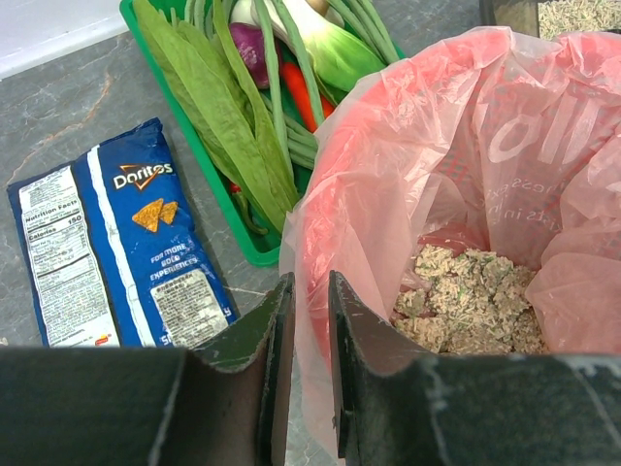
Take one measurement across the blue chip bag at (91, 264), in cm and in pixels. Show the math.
True size ≈ 16.6 cm
Opposite edges: (32, 288), (194, 225)
Size in pixels = √((194 − 32)² + (288 − 225)²) = 174 px
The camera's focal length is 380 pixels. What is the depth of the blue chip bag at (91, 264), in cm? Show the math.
Distance = focal length × true size ÷ size in pixels = 380 × 16.6 ÷ 174 = 36.3 cm
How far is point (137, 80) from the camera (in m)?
0.473
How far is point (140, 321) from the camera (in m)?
0.341
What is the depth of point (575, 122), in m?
0.229
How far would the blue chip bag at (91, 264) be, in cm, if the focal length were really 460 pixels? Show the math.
Distance = focal length × true size ÷ size in pixels = 460 × 16.6 ÷ 174 = 43.9 cm
